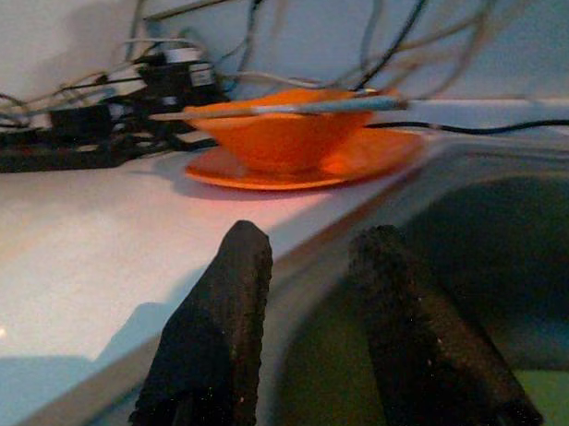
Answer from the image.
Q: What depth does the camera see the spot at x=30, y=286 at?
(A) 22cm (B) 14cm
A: (A) 22cm
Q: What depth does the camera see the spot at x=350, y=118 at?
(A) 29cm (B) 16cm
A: (A) 29cm
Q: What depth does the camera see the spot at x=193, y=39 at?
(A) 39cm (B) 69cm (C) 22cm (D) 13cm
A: (B) 69cm
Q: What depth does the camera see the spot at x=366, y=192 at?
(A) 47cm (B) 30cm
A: (B) 30cm
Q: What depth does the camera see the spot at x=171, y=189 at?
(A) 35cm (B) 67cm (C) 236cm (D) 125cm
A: (A) 35cm
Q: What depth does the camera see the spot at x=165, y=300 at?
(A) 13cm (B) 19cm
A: (B) 19cm
